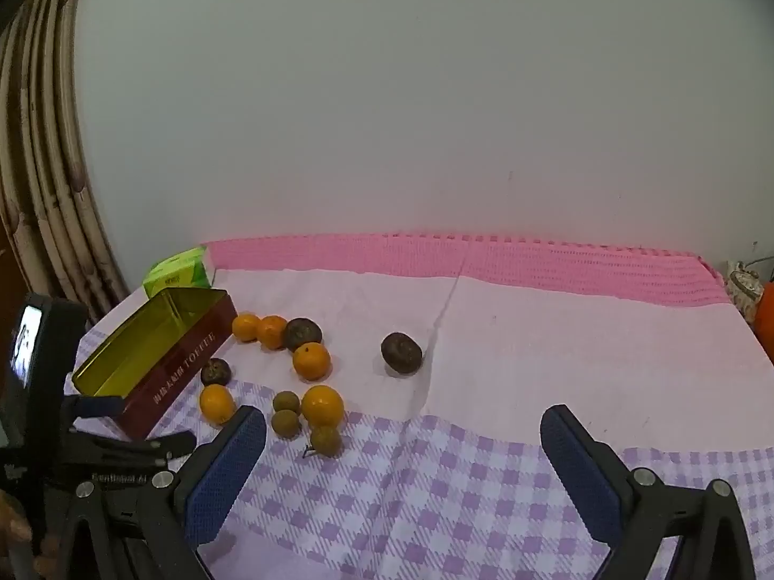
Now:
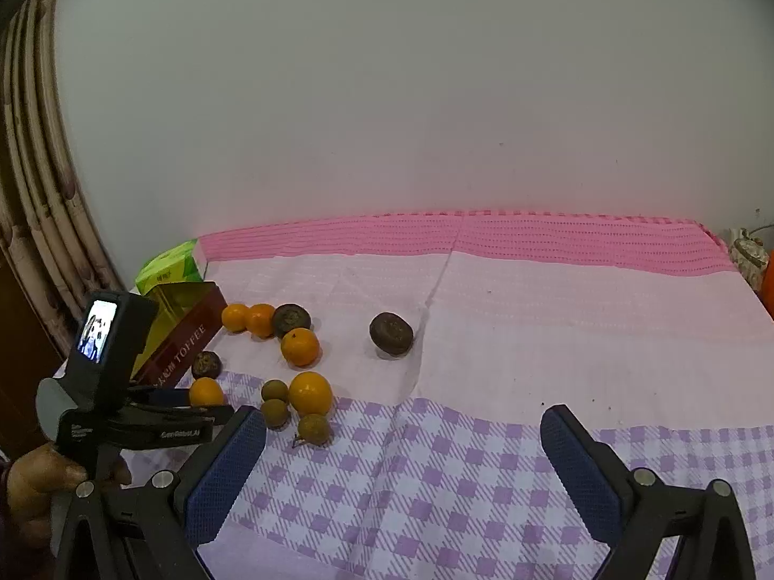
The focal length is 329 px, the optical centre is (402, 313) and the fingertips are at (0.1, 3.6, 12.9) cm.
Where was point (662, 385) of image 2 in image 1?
[655, 410]
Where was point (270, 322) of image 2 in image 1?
[282, 335]
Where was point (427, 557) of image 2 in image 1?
[434, 563]
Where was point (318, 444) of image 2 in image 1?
[329, 455]
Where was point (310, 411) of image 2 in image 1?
[323, 424]
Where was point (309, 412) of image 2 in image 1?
[321, 425]
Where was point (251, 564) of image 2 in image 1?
[260, 570]
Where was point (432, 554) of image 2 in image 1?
[438, 560]
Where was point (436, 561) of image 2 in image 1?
[442, 568]
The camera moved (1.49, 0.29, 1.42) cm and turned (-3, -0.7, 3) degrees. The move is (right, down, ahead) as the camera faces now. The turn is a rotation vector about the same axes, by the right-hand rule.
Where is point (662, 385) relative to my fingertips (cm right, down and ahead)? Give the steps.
In image 1: (655, 410)
Lens distortion: too large to triangulate
Depth ≈ 21.6 cm
Right of the camera ≈ 22.8 cm
Down from the camera ≈ 6.4 cm
From the fingertips = (right, down, depth) - fingertips = (22.8, 6.4, 21.6) - (0.1, 3.6, 12.9) = (22.7, 2.8, 8.7) cm
If I closed now, would that point be between the fingertips? no
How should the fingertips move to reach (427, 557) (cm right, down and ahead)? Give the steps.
In image 1: (434, 563)
Lens distortion: too large to triangulate
Depth ≈ 15.1 cm
Right of the camera ≈ 1.4 cm
Down from the camera ≈ 14.1 cm
From the fingertips = (right, down, depth) - fingertips = (1.4, 14.1, 15.1) - (0.1, 3.6, 12.9) = (1.3, 10.5, 2.2) cm
If I closed now, would that point be between the fingertips? no
